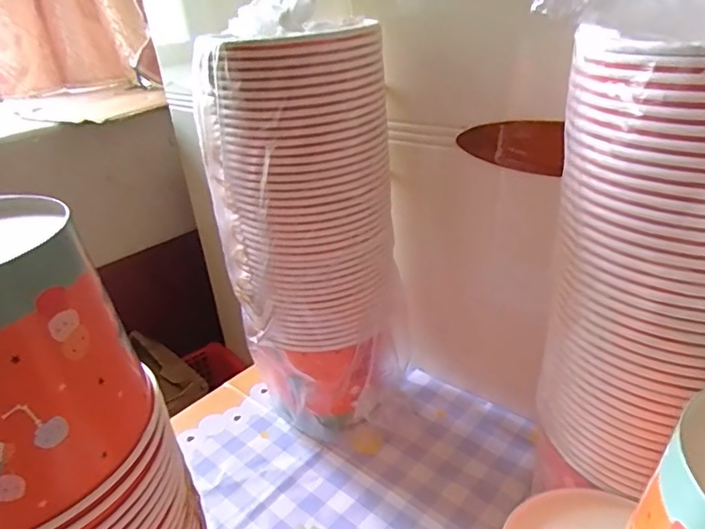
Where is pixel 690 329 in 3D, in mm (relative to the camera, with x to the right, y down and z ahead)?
(191, 36, 296)

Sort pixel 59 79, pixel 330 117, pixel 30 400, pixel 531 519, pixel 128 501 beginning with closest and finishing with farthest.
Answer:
pixel 30 400
pixel 128 501
pixel 531 519
pixel 330 117
pixel 59 79

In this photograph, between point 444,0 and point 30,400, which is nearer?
point 30,400

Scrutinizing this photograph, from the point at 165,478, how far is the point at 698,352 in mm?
332

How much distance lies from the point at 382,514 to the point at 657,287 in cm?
35.5

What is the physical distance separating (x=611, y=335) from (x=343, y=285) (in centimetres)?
25.7

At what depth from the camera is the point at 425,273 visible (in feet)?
2.197

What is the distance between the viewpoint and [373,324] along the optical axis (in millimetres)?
549

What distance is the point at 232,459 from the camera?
59.7 cm

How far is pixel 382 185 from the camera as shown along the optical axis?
0.518 m

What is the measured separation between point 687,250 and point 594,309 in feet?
0.215

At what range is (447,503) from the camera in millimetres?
528

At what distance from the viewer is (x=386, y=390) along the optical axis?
0.596 meters

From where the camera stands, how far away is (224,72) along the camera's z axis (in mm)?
438

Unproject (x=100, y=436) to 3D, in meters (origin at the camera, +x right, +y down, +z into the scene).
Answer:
(-0.137, 0.094, 0.284)

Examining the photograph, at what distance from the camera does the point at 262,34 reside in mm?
433

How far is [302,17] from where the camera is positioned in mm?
468

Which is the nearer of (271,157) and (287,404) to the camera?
(271,157)

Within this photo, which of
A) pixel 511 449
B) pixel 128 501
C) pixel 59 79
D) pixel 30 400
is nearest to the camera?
pixel 30 400

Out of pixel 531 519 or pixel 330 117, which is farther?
pixel 330 117

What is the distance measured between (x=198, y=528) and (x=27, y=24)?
78.27 inches

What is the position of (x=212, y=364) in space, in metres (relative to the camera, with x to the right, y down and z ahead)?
(-0.309, 0.220, 1.153)

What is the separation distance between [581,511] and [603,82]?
0.937ft
